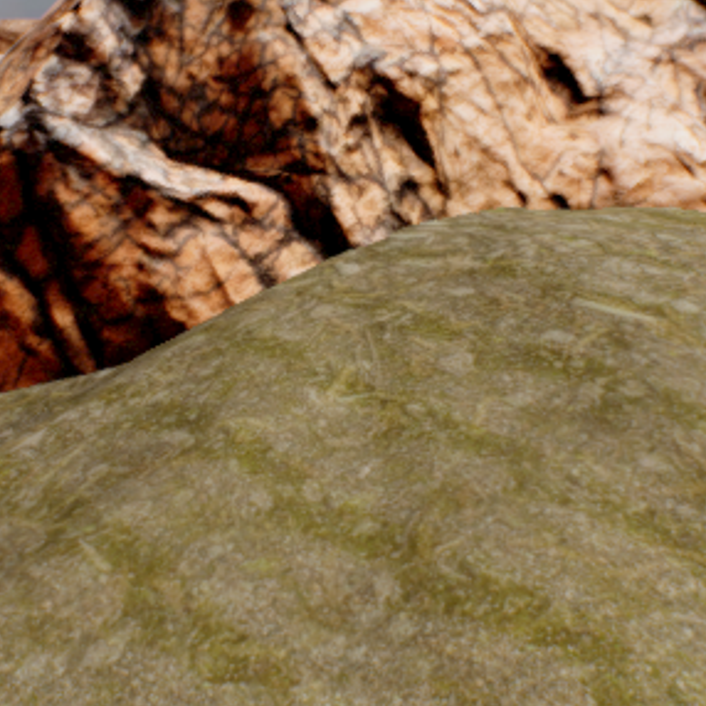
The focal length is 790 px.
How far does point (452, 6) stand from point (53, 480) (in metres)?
22.0

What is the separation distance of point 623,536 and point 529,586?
2037mm

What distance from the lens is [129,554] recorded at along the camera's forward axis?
44.4 feet

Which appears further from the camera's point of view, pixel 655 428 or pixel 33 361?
pixel 33 361

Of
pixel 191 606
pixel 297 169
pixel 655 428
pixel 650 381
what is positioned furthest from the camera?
pixel 297 169

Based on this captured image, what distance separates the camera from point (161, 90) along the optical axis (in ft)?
87.3

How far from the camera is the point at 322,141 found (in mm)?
25091

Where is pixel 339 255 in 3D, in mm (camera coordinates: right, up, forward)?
(-494, 3239, 25044)

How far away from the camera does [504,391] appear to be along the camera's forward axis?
55.3ft

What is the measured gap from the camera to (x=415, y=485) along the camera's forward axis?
1435cm

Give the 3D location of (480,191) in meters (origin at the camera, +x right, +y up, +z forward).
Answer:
(4.51, 5.96, 28.24)

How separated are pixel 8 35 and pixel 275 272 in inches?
1321

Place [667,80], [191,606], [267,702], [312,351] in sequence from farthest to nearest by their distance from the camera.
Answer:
[667,80]
[312,351]
[191,606]
[267,702]

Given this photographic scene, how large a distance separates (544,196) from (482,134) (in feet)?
11.2

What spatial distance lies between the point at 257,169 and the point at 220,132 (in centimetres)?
211

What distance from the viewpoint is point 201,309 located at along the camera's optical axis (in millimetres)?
24841

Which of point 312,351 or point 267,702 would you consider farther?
point 312,351

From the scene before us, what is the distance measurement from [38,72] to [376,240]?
523 inches

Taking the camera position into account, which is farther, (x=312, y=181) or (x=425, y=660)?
(x=312, y=181)

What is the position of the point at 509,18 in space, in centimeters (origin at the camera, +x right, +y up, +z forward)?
(606, 1315, 2986)

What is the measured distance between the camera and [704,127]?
33.1m

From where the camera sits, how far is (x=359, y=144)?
25587 millimetres

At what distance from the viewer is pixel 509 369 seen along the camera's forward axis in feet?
57.6
